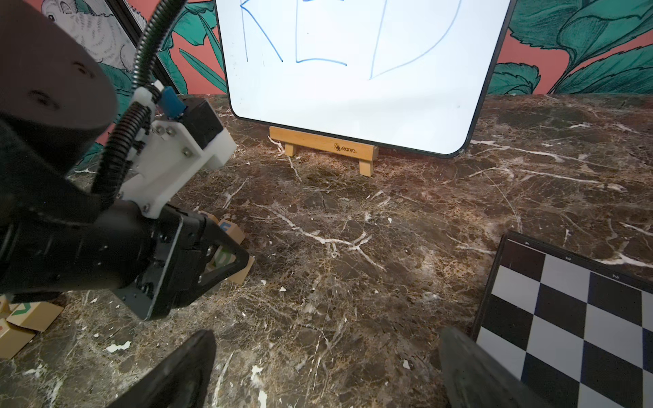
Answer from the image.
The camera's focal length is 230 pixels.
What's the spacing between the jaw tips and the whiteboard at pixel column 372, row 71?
The gap between the jaw tips and the whiteboard at pixel column 372, row 71 is about 31.4 centimeters.
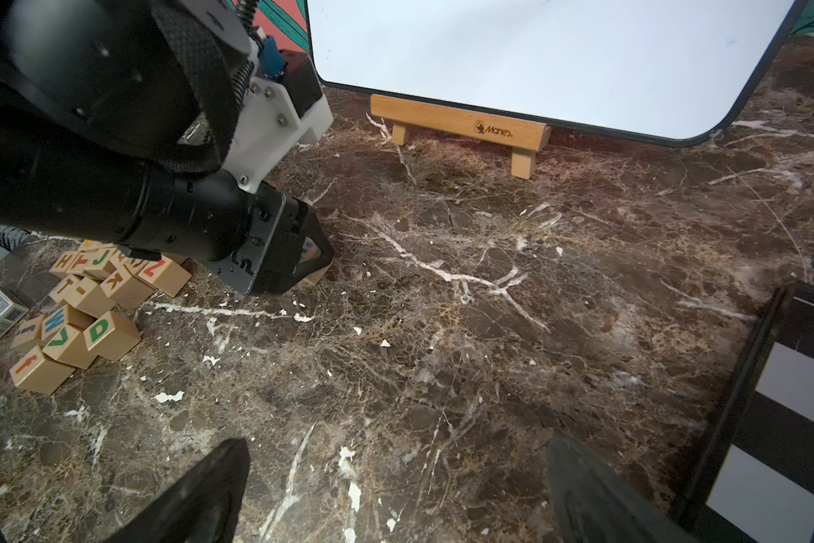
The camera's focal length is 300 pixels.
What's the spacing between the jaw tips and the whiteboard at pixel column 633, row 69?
The gap between the jaw tips and the whiteboard at pixel column 633, row 69 is about 29.1 centimeters.
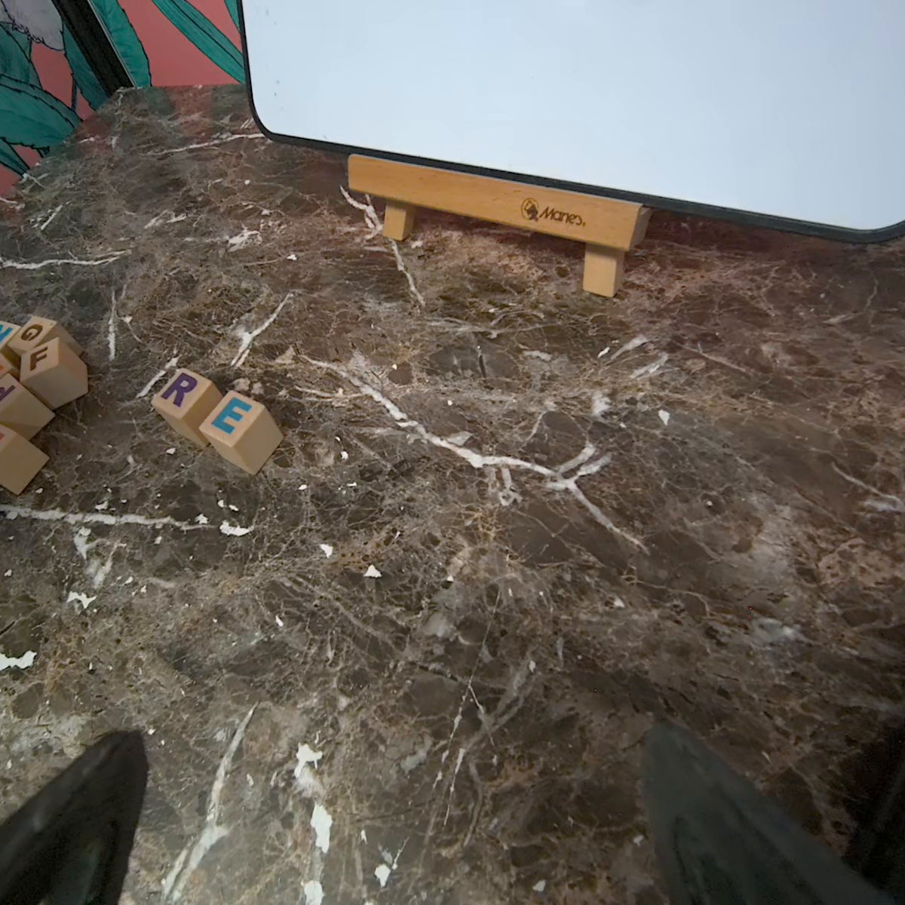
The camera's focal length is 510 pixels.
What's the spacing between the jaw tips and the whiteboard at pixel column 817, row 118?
The gap between the jaw tips and the whiteboard at pixel column 817, row 118 is about 29.1 centimeters.
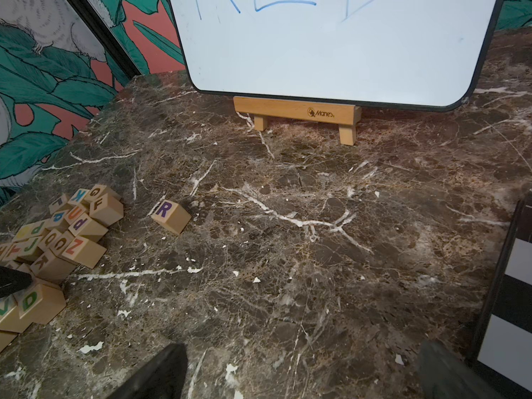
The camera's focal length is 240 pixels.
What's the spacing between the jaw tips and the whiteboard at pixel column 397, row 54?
The gap between the jaw tips and the whiteboard at pixel column 397, row 54 is about 28.2 centimeters.
